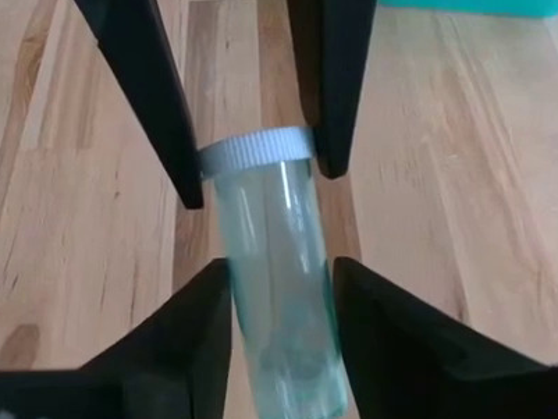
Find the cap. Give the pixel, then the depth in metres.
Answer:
(258, 153), 0.094 metres

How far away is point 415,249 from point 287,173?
0.133 meters

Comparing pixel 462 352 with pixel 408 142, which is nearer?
pixel 462 352

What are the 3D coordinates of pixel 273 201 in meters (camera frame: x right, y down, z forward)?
(-0.001, -0.002, 0.095)

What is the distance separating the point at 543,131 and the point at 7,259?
27.4cm

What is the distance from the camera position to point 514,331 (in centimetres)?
19.7

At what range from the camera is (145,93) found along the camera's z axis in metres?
0.087

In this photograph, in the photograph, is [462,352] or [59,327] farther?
[59,327]

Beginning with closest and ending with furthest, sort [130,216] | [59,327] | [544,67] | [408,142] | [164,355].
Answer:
[164,355], [59,327], [130,216], [408,142], [544,67]

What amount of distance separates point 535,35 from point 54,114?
0.924ft

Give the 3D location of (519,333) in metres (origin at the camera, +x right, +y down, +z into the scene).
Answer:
(0.101, 0.052, 0.196)

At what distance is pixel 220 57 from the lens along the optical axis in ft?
0.843

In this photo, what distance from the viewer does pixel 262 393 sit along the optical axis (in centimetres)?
9.9

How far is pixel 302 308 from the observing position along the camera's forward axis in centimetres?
9.6

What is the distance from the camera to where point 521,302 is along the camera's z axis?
0.202m

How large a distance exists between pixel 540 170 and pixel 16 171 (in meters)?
0.265

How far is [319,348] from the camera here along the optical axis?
97 mm

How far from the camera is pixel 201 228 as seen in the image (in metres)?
0.210
